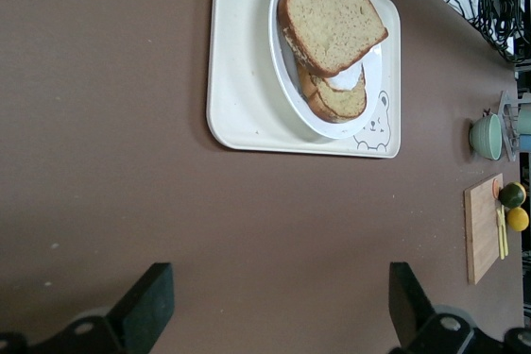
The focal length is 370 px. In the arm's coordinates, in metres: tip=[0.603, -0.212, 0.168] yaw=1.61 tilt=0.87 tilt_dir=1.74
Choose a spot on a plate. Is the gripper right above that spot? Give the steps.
Plate: at (283, 81)
Going straight down, the gripper lands at: (118, 218)
Error right in the image ~ 0.170 m
Error up in the image ~ 0.120 m
Image right, in the arm's axes = (cos(yaw), sin(yaw)) = (cos(1.61), sin(1.61)) = (-0.039, 0.999)
Image up, in the arm's axes = (-sin(yaw), cos(yaw)) = (-0.999, -0.039)
Move = error right * image right + error up * image up = 0.170 * (-0.039, 0.999) + 0.120 * (-0.999, -0.039) = (-0.127, 0.165) m
New position = tip + move = (0.603, -0.212) + (-0.127, 0.165) = (0.476, -0.047) m
Distance to move = sqrt((-0.127)**2 + 0.165**2) = 0.208 m
Lined up (within 0.02 m)? 0.208 >= 0.02, so no
